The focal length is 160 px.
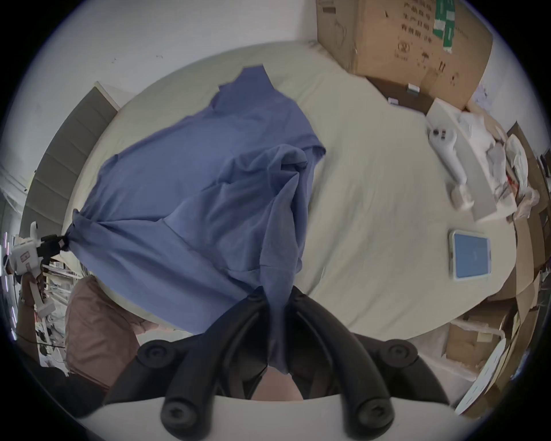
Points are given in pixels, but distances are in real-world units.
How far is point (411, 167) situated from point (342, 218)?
16.0 cm

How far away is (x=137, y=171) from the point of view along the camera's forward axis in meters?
0.251

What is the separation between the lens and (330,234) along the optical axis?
0.586 feet

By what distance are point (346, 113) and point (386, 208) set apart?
0.193 m

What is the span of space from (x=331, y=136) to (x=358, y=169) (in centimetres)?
7.1

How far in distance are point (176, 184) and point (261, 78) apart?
0.319 meters

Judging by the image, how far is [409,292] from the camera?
5.57 inches

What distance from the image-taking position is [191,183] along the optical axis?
0.220 m

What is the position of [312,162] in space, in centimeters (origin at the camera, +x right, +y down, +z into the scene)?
(4.7, -7.4, 19.6)

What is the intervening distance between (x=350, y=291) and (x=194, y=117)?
1.370ft

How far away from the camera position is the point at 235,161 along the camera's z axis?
20.8 cm

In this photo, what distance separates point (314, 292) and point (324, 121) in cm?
26.0

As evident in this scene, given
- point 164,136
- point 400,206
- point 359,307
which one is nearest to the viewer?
point 359,307

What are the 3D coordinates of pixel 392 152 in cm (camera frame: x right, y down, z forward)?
(18.8, -10.9, 20.3)

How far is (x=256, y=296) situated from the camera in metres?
0.093

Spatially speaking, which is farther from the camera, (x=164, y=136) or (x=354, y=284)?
(x=164, y=136)

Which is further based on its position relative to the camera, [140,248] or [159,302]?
[140,248]

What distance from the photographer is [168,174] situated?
23.5 centimetres

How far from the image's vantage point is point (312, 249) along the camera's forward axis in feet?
0.578

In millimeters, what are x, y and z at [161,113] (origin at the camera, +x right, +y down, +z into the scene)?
(-349, -328, 347)

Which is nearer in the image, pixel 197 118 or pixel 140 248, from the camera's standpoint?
pixel 140 248

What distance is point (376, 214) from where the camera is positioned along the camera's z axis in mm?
178

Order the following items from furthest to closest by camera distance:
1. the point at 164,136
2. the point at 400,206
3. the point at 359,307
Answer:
the point at 164,136, the point at 400,206, the point at 359,307
